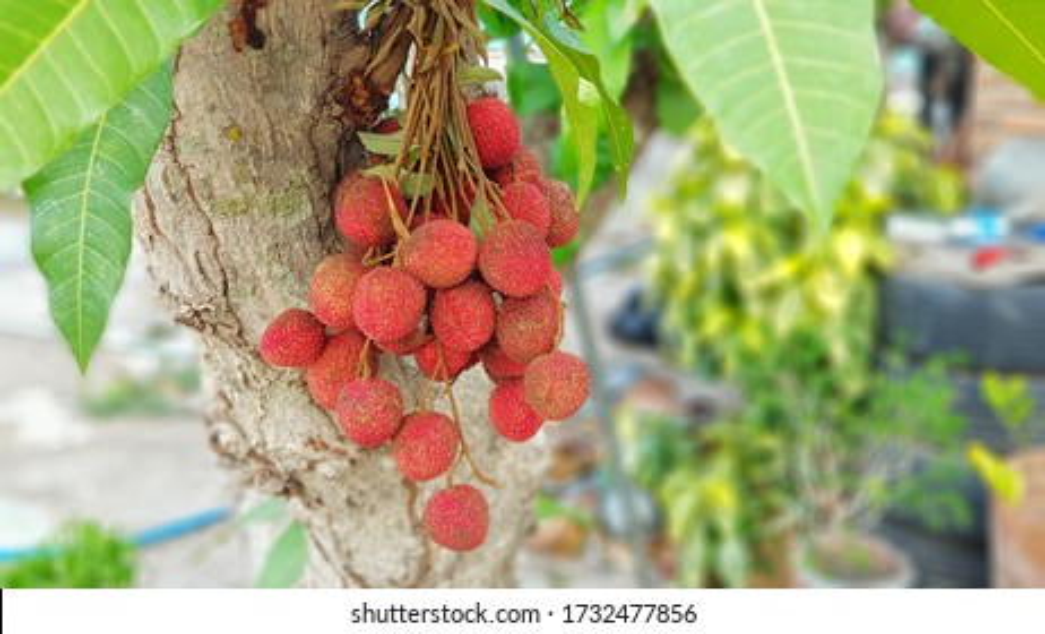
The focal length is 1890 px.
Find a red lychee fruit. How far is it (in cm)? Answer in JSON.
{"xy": [338, 367], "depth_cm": 85.6}
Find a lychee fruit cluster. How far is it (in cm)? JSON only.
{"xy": [442, 315], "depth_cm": 82.6}
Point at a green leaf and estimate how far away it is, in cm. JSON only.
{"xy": [96, 211], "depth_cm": 82.8}
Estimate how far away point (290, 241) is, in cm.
91.2
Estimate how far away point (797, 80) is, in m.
0.701
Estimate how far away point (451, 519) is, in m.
0.862
